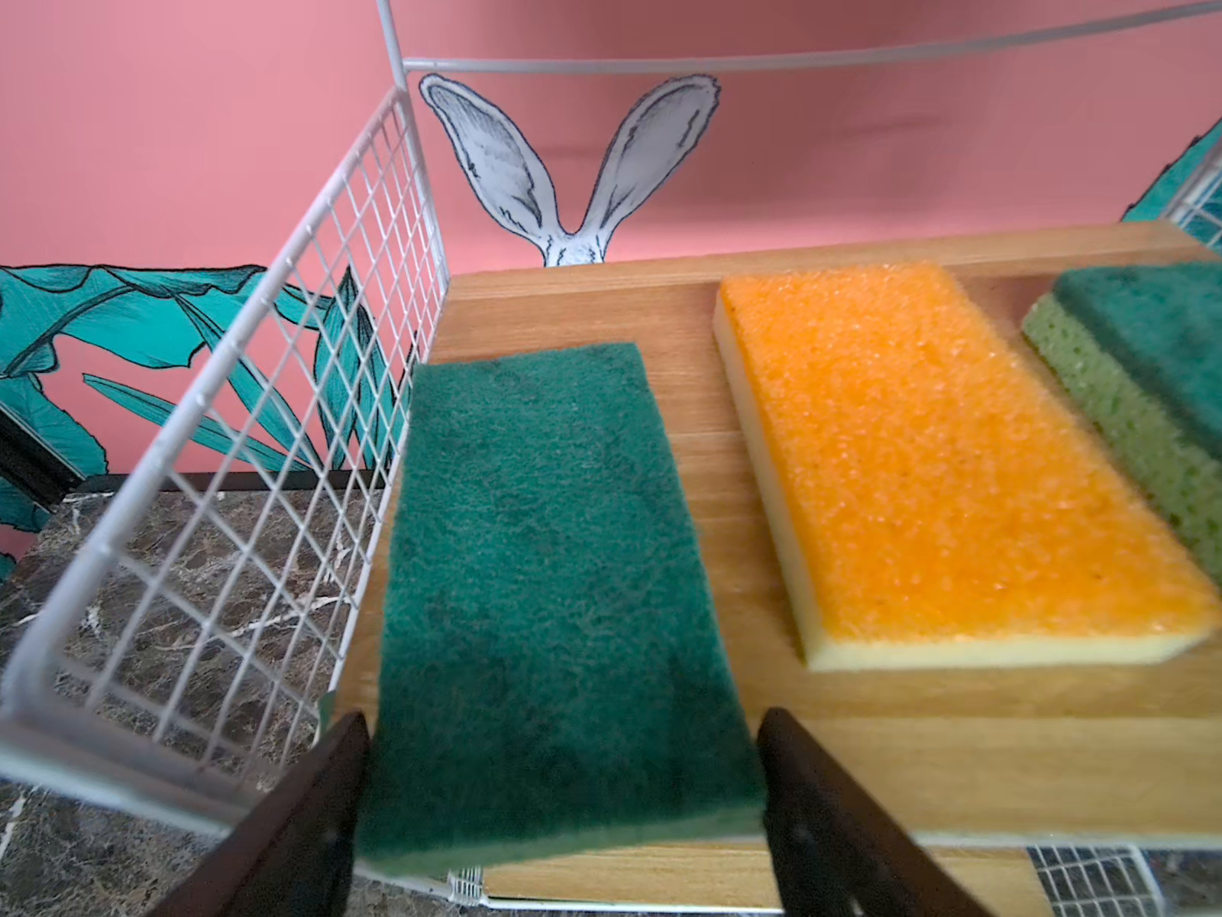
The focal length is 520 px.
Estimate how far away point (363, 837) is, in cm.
8.6
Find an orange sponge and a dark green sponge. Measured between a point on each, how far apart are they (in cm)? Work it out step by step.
Orange sponge: at (953, 468), depth: about 11.8 cm
Dark green sponge: at (548, 571), depth: about 11.1 cm
Gap in the image plane: about 9.5 cm
Depth gap = 11.8 - 11.1 = 0.7 cm
Distance = sqrt(gap in the image plane^2 + depth gap^2) = sqrt(9.5^2 + 0.7^2) = 9.5 cm
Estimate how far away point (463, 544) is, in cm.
11.7
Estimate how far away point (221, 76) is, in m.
0.29
